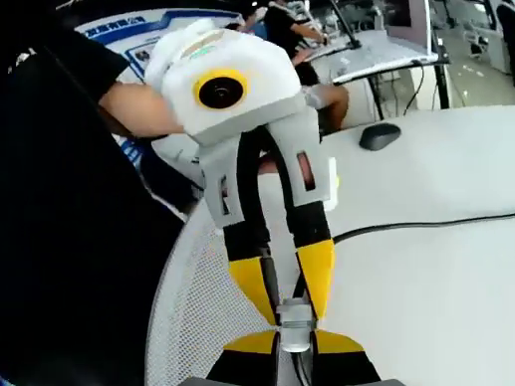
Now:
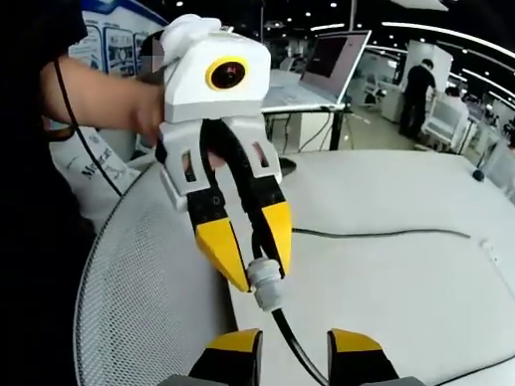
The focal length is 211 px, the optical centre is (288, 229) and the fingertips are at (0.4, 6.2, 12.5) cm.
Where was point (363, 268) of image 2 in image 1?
[464, 262]
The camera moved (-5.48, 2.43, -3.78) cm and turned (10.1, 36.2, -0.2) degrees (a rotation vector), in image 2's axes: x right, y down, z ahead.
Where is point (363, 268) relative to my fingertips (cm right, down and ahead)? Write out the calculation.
In image 1: (464, 262)
Lens distortion: too large to triangulate
Depth by eye ~ 32.4 cm
Right of the camera ~ 12.2 cm
Down from the camera ~ 6.3 cm
From the fingertips = (right, down, depth) - fingertips = (12.2, 6.3, 32.4) - (0.4, 6.2, 12.5) = (11.8, 0.1, 19.9) cm
Would closing now pinch that exact spot? no
